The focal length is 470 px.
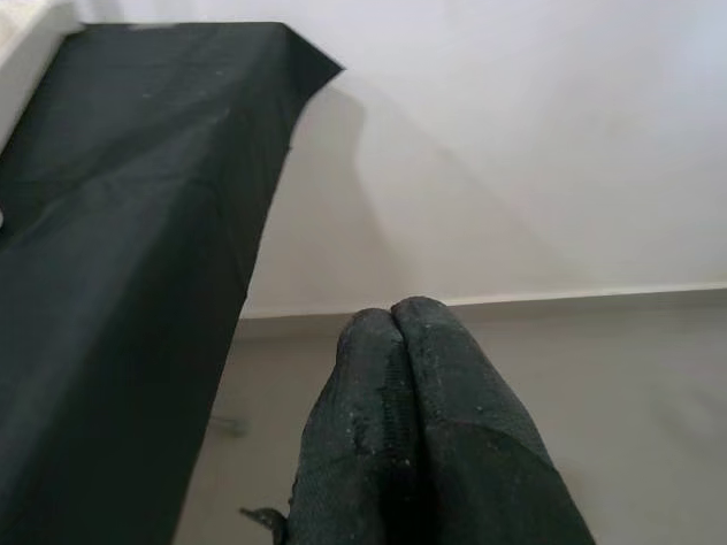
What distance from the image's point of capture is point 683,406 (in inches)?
35.08

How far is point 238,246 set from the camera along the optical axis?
1.159 feet

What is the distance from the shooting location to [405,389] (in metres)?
0.066

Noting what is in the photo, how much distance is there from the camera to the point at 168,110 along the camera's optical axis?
392 mm

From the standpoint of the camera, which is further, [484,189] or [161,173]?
[484,189]

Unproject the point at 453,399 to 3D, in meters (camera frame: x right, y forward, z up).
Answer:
(0.012, 0.063, -0.017)

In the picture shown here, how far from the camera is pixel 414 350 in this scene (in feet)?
0.243

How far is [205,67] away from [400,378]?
51.0 cm

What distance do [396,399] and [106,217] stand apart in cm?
25.1

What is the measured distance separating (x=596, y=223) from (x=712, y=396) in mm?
405

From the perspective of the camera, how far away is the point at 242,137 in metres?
0.395

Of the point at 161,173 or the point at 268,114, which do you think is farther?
the point at 268,114

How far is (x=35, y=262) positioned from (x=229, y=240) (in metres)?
0.126

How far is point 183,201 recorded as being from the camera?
285 mm

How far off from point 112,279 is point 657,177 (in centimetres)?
93.7

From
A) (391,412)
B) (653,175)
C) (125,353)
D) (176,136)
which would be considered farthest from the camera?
(653,175)

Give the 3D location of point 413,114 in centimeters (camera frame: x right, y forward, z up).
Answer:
(8.1, 75.9, 25.6)

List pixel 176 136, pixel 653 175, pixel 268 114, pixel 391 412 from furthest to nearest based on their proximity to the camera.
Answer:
pixel 653 175 → pixel 268 114 → pixel 176 136 → pixel 391 412

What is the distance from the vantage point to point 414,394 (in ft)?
0.217

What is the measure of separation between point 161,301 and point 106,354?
0.154 feet

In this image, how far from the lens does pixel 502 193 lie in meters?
0.864

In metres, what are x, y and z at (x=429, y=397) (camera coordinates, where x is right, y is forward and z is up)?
(0.009, 0.064, -0.017)

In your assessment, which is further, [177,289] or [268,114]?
[268,114]
